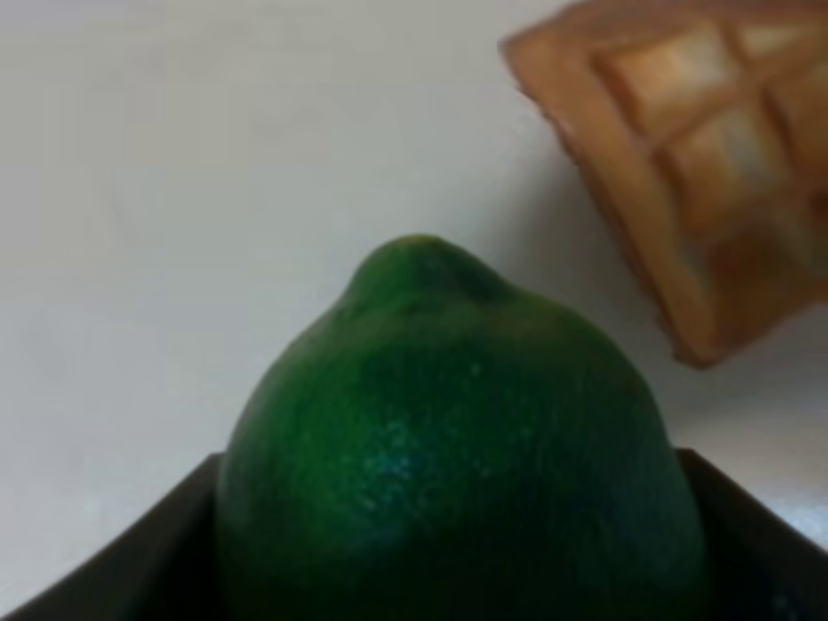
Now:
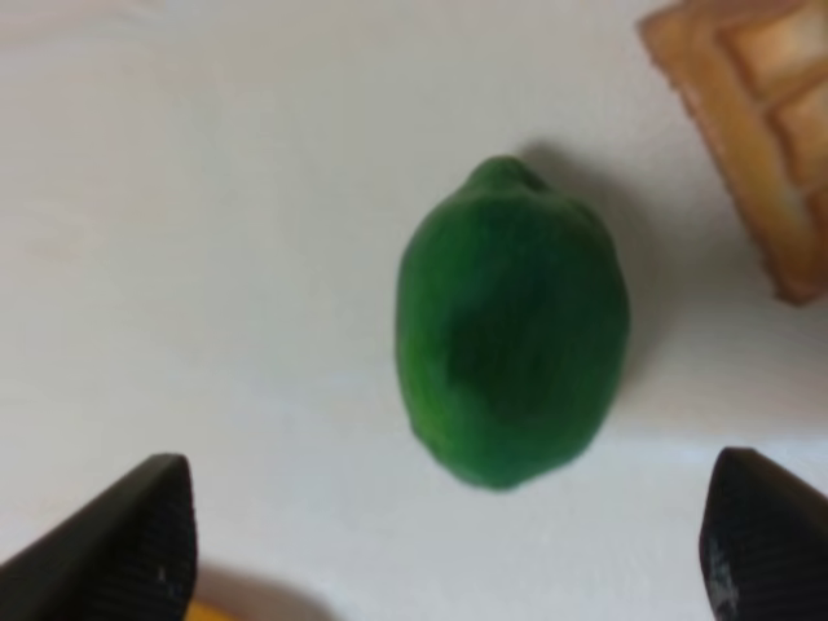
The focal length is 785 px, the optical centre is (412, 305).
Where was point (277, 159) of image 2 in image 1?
[81, 198]
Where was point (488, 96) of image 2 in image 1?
[336, 120]
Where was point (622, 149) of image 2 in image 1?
[498, 183]
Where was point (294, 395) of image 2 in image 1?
[117, 484]
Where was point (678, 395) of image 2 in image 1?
hidden
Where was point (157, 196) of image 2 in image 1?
out of view
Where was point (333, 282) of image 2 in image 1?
[159, 346]
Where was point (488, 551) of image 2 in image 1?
out of view
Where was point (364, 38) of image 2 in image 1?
[180, 48]
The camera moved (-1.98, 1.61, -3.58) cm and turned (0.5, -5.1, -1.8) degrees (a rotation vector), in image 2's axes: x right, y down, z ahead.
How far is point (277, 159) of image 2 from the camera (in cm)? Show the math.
In image 1: (81, 198)
Lens distortion: small
With the camera's turn undone = (81, 198) rotated by (-0.5, 5.1, 1.8) degrees = (164, 199)
Disparity in x = 164 - 277 = -113 px
Pixels from centre = 164 - 412 = -248 px
Depth = (focal length · move right - pixels from centre · move ahead) / disparity = (785 · (-1.98) - (-248) · (-3.58)) / (-113) = (-1554.3 - 887.84) / (-113) = -2442.14 / (-113) = 21.6 cm
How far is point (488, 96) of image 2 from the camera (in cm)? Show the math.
In image 1: (336, 120)
Lens distortion: small
With the camera's turn undone = (336, 120) rotated by (-0.5, 5.1, 1.8) degrees = (412, 127)
Disparity in x = 412 - 488 = -76 px
Pixels from centre = 412 - 412 = 0 px
Depth = (focal length · move right - pixels from centre · move ahead) / disparity = (785 · (-1.98) - 0 · (-3.58)) / (-76) = (-1554.3 - 0) / (-76) = -1554.3 / (-76) = 20.5 cm
